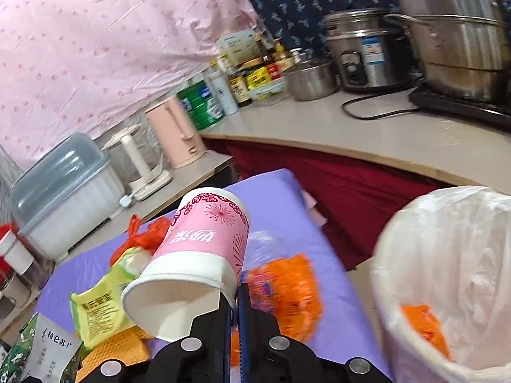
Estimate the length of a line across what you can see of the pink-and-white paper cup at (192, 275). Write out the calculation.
Real span ~ 10.0 cm
Endpoints: (153, 337), (240, 202)
Span in pixels = sqrt((240 - 153)**2 + (337 - 202)**2) = 161 px
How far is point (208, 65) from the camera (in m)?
1.004
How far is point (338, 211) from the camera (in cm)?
69.0
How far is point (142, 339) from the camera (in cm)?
30.4
